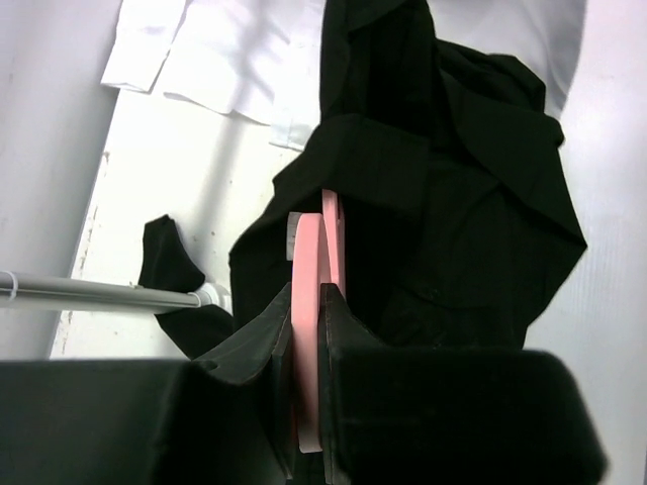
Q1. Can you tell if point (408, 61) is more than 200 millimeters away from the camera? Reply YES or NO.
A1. YES.

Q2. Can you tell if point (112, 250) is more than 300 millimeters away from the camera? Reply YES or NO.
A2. YES.

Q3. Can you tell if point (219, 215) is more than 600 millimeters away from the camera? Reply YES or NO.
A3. NO.

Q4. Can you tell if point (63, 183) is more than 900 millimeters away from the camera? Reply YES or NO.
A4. NO.

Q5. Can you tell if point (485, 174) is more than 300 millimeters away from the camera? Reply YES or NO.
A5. YES.

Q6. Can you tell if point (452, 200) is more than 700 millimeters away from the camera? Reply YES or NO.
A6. NO.

